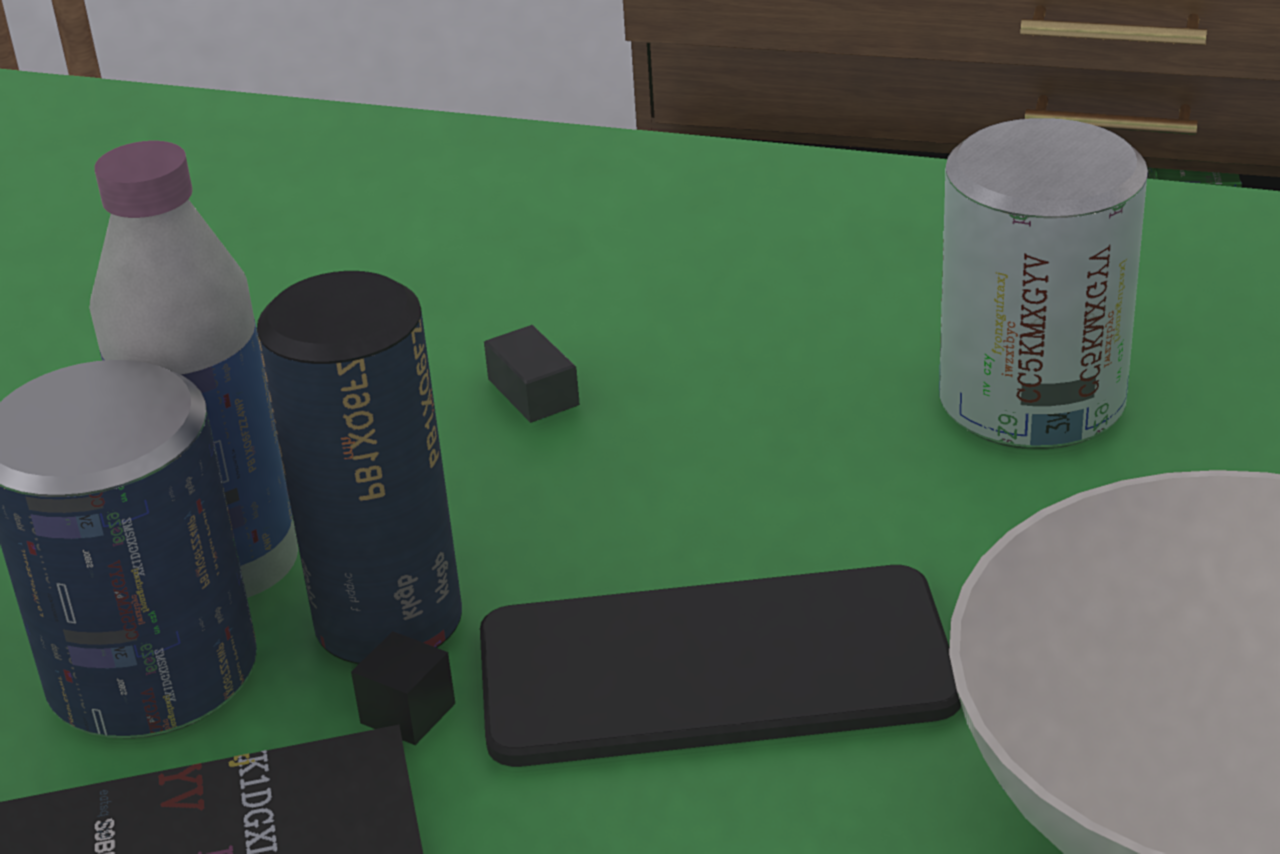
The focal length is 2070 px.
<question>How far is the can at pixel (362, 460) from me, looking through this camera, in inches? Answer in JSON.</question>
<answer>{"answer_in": 26.4}</answer>
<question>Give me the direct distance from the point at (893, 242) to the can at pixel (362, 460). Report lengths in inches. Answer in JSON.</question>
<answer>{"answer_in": 14.1}</answer>
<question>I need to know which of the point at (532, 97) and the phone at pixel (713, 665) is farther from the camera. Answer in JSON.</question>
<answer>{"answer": "point at (532, 97)"}</answer>
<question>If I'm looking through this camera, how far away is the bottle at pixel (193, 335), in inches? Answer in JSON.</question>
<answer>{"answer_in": 27.4}</answer>
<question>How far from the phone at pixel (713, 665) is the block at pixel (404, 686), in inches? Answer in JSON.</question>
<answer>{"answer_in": 4.1}</answer>
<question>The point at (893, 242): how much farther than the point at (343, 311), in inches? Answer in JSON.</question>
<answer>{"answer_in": 11.1}</answer>
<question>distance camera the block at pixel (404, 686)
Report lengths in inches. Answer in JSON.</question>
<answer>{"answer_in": 26.8}</answer>
